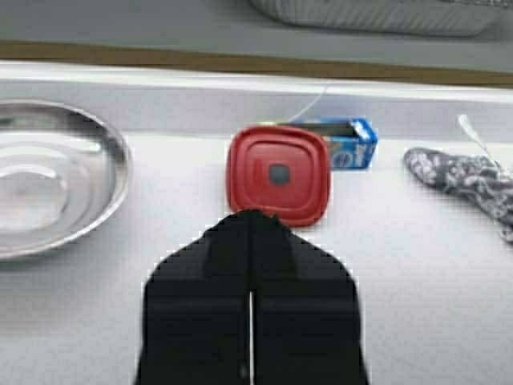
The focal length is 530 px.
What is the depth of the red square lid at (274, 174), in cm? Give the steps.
True size ≈ 13.5 cm
Edge pixels: (227, 172), (330, 178)
Size in pixels = √((330 - 227)² + (178 - 172)²) = 103 px
Depth = focal length · true size / size in pixels = 530 · 13.5 / 103 = 69.5 cm
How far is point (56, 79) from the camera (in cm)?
67.2
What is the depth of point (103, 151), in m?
0.68
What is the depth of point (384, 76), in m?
0.41
